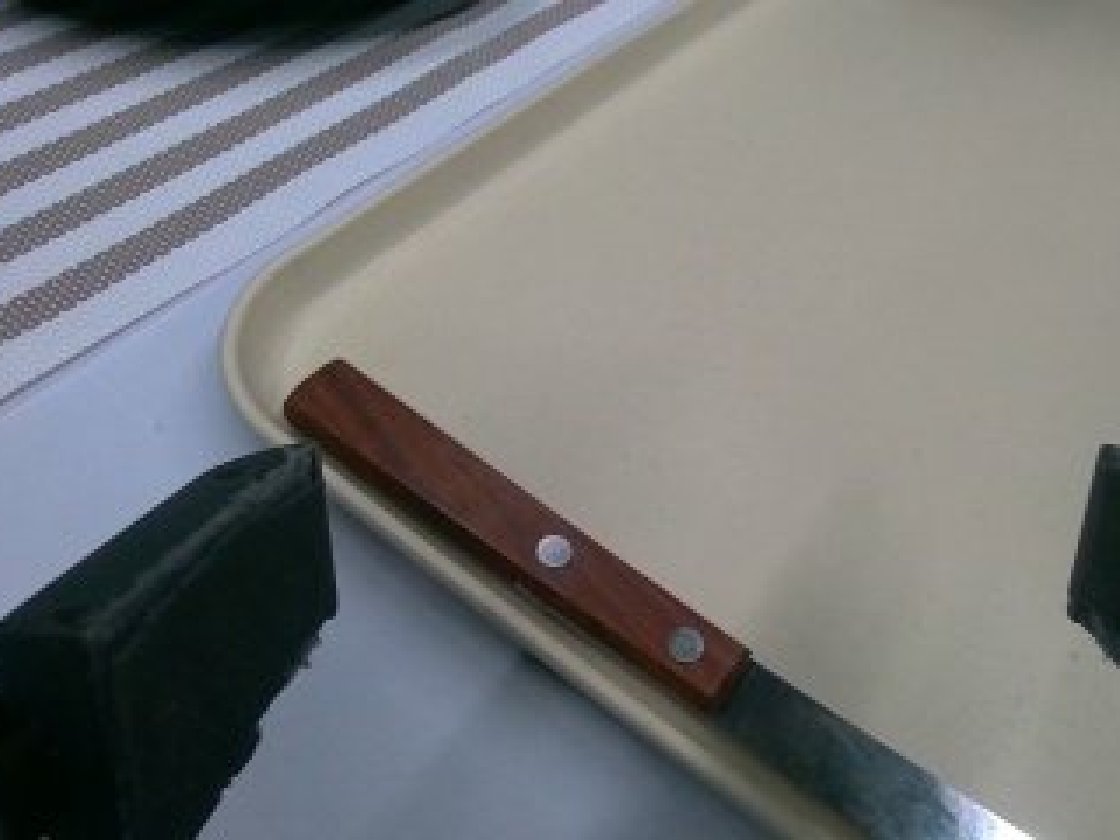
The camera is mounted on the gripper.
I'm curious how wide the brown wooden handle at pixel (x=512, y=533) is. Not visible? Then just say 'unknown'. 1.3 centimetres.
